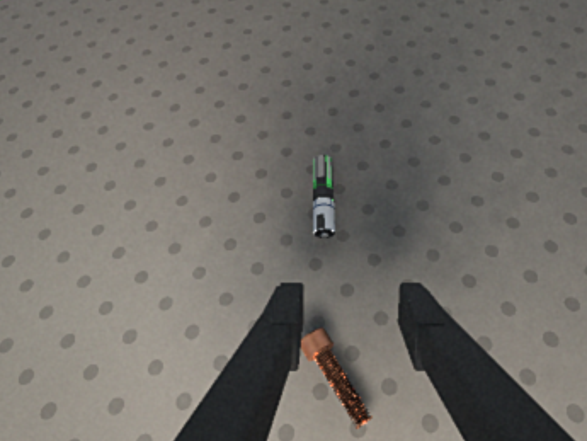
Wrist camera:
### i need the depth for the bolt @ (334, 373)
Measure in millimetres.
158mm

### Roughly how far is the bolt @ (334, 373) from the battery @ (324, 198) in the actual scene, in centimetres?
8.0cm

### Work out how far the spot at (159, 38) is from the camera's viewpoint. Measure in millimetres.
294mm

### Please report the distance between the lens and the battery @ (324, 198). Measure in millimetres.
197mm

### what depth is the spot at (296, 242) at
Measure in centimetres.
19.9cm

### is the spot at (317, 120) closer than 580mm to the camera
yes

